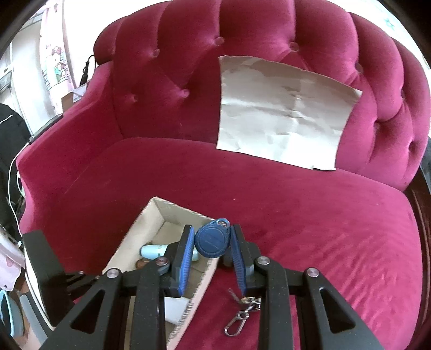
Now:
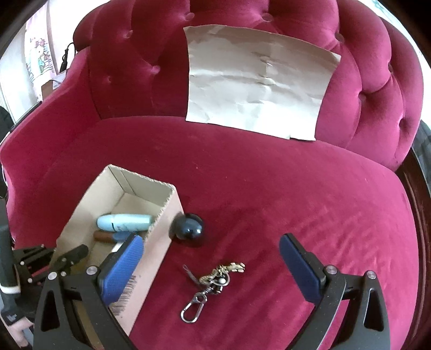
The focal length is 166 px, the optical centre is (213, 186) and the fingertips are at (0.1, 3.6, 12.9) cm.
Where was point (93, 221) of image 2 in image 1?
[136, 251]
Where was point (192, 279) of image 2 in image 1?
[235, 300]
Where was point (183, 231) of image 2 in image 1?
[229, 259]
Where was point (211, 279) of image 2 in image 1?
[252, 299]
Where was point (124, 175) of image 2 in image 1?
[170, 208]
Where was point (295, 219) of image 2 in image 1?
[318, 244]
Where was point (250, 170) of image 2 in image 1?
[280, 202]
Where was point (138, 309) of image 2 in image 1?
[186, 325]
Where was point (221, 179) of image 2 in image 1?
[253, 210]
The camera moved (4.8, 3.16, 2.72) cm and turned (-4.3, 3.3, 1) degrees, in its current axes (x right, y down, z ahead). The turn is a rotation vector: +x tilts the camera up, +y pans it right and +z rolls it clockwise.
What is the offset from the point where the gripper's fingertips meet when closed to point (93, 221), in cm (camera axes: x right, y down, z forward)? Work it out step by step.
Match in image 1: (136, 251)
Lens distortion: too large to triangulate
Estimated depth ≈ 19.2 cm
Right of the camera ≈ -17.5 cm
Down from the camera ≈ 5.1 cm
Offset = (right, down, depth) − fingertips = (-17.5, 5.1, 19.2) − (0.1, 3.6, 12.9) = (-17.6, 1.5, 6.3) cm
Between the fingers? no
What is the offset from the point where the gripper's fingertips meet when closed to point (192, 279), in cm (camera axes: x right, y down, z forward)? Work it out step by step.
Match in image 1: (235, 300)
Lens distortion: too large to triangulate
Estimated depth ≈ 17.7 cm
Right of the camera ≈ -2.5 cm
Down from the camera ≈ 11.2 cm
Offset = (right, down, depth) − fingertips = (-2.5, 11.2, 17.7) − (0.1, 3.6, 12.9) = (-2.6, 7.6, 4.8) cm
Between the fingers? no
